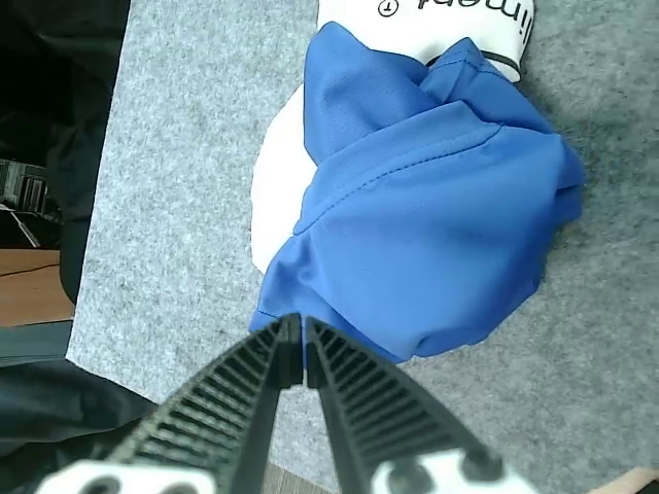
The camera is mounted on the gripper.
Depth comparison of the blue shirt at pixel (432,205) and the spot at pixel (122,243): the farther is the spot at pixel (122,243).
Between the spot at pixel (45,258) and the white shirt at pixel (276,197), the more distant from the lens is the spot at pixel (45,258).
The actual distance between the white shirt at pixel (276,197) and the blue shirt at pixel (432,205) is close to 9.7 cm.
